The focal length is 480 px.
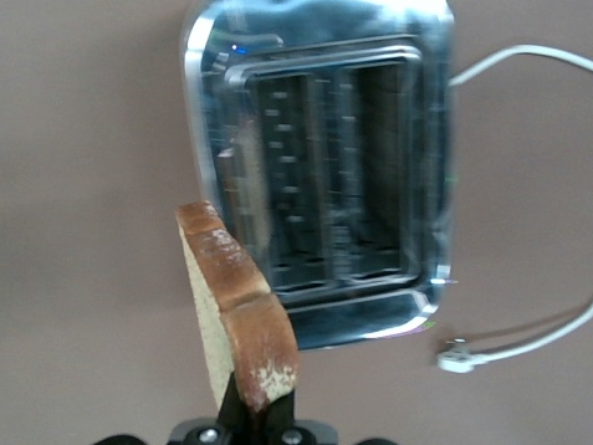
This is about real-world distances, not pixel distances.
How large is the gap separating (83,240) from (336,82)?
0.322m

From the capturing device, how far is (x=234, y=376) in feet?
0.473

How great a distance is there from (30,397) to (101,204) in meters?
0.252

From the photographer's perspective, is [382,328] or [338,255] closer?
[338,255]

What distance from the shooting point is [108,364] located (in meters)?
0.533

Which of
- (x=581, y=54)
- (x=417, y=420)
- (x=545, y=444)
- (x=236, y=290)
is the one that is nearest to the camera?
(x=236, y=290)

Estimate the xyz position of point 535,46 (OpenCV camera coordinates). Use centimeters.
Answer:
(22.9, -16.9, 46.0)

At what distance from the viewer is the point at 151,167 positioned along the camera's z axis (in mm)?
455

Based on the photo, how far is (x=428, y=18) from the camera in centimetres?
26.7

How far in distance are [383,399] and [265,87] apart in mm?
473

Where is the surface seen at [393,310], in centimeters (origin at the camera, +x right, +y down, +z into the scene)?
(6.8, 6.2, 33.8)

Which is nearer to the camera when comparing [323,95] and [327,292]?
[323,95]

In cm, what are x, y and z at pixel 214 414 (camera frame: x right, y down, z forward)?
(-10.0, 23.4, 58.3)

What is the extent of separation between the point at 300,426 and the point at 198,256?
2.94 inches

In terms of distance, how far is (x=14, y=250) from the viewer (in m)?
0.467

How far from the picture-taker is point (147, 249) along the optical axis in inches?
19.15

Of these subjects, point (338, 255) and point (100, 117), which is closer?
point (338, 255)

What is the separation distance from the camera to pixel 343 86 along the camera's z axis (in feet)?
0.905

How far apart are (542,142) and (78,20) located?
1.503ft

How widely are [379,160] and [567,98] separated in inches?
10.96

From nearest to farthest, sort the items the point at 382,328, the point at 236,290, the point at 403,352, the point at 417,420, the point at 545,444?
the point at 236,290, the point at 382,328, the point at 403,352, the point at 417,420, the point at 545,444

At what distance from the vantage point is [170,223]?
0.479 metres

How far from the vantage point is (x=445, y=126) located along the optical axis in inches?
11.52
